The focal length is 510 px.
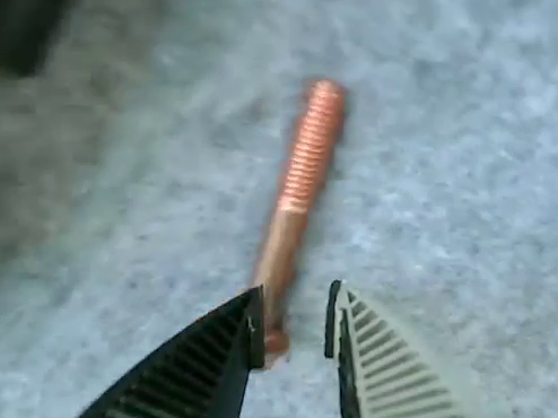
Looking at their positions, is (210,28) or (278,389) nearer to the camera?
(210,28)

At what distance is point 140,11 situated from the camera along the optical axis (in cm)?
11.2

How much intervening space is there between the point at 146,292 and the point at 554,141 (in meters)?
0.110

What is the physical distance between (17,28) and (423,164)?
0.091m

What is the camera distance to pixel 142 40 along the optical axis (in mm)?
114

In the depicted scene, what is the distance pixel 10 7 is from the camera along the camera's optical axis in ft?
0.325

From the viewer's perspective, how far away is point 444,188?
0.125 meters

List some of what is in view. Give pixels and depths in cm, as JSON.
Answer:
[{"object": "whole bolt", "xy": [296, 191], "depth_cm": 12.4}]

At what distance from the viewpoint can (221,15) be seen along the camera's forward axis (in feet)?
0.366

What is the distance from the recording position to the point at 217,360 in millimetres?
102

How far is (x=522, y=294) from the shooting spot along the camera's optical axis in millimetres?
135

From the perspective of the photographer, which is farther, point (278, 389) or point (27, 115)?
point (278, 389)

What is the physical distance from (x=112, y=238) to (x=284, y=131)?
54 mm

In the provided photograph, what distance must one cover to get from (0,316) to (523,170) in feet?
0.476

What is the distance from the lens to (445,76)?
114 millimetres

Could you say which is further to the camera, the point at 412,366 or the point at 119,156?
the point at 119,156

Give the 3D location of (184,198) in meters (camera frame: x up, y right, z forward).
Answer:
(0.003, -0.024, 0.129)

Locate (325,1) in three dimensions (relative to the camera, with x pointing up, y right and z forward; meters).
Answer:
(0.044, 0.010, 0.109)
